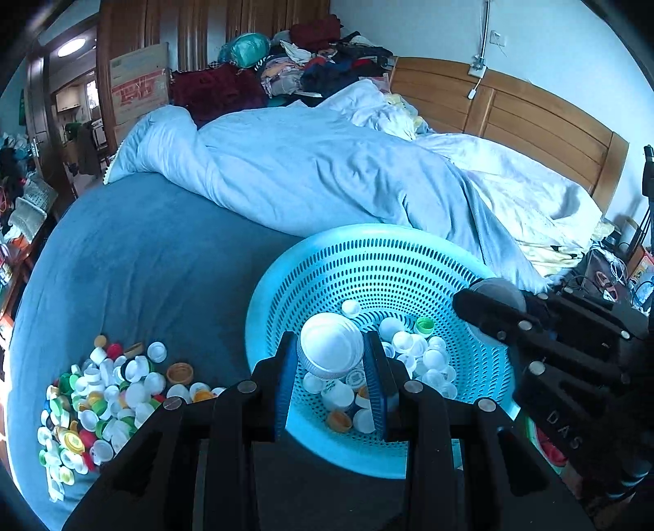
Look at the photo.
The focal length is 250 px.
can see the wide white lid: yes
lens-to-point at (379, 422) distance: 71 mm
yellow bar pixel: not in frame
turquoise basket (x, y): (368, 261)
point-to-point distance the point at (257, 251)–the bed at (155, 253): 250 mm
